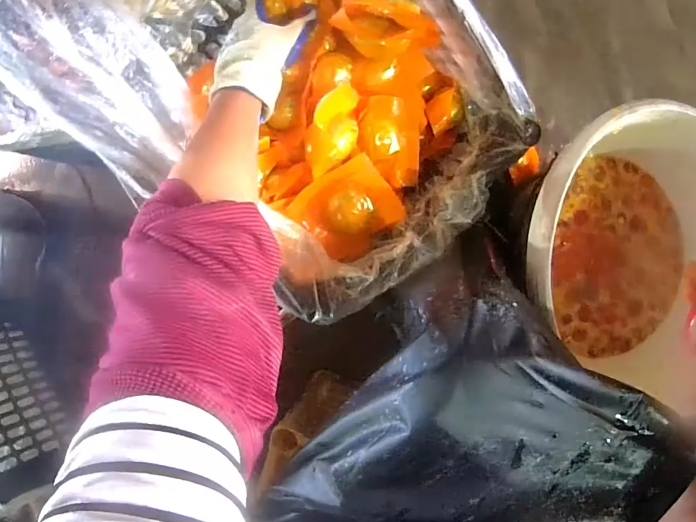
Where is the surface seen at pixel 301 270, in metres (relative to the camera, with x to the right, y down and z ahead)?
(-0.045, 0.009, 0.420)

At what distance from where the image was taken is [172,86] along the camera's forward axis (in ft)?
1.20

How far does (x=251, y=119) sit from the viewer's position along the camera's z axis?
318 millimetres

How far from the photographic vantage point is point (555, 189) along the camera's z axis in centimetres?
34.2

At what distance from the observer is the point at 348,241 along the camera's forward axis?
1.462ft

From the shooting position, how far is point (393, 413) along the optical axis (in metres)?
0.30

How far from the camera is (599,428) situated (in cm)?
27.1

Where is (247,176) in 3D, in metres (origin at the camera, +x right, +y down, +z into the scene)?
(-0.069, -0.059, 0.295)

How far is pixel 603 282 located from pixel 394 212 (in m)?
0.32

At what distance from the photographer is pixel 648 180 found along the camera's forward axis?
1.624 feet

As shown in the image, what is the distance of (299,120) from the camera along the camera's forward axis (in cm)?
41.3

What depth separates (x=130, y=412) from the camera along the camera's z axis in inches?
5.86

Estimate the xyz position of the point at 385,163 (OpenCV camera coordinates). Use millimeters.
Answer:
(39, -98, 434)
